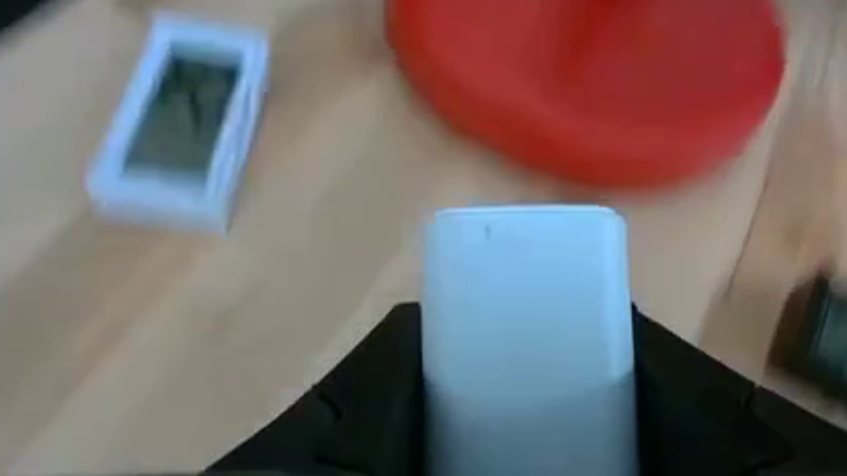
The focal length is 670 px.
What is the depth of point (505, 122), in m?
0.21
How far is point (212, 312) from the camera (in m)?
0.18
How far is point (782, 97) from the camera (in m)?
0.26
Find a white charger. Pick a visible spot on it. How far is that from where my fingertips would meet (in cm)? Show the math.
Where the fingertips would meet: at (529, 339), depth ≈ 10.9 cm
White charger: at (530, 364), depth ≈ 8.5 cm
Ahead = object depth - fingertip depth = 8.5 - 10.9 = -2.4 cm
Right of the fingertips ≈ -0.2 cm
Down from the fingertips ≈ -0.1 cm
Distance = sqrt(ahead^2 + right^2 + down^2) = sqrt((-2.4)^2 + (-0.2)^2 + (-0.1)^2) = 2.4 cm
